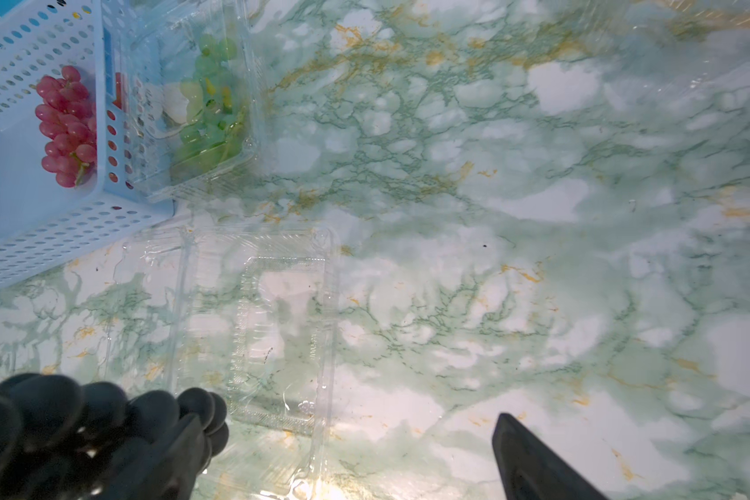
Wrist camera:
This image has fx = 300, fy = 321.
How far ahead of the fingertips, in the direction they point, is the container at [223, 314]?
about 168 mm
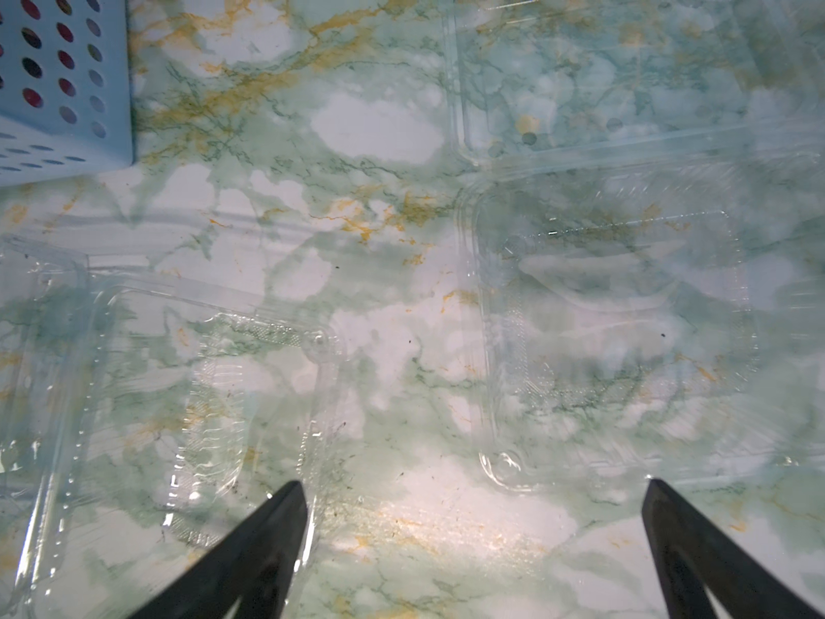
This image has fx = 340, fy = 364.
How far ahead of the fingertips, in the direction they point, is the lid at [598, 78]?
about 183 mm
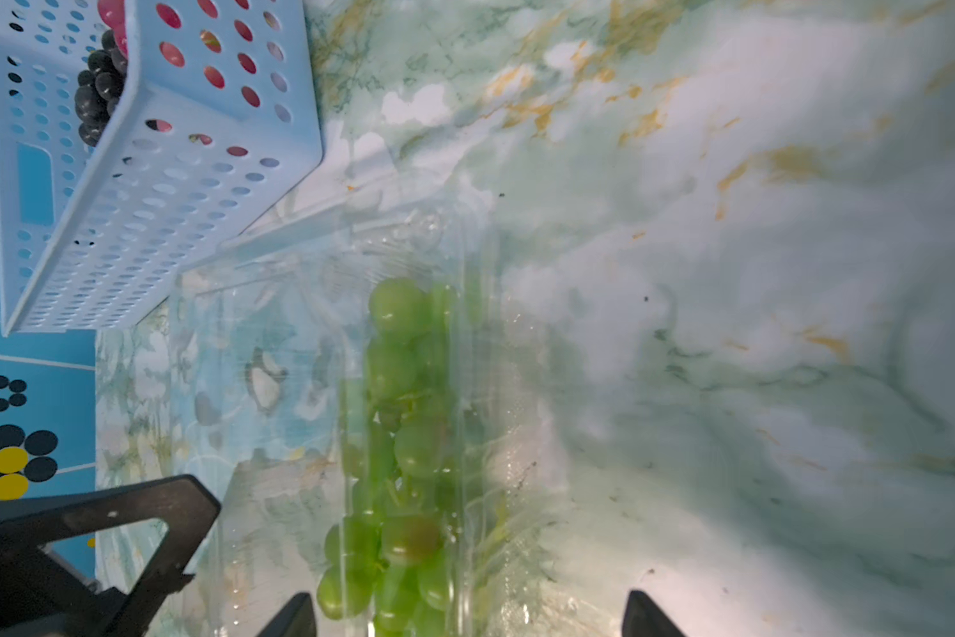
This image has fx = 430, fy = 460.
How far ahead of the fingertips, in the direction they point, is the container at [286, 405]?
about 140 mm
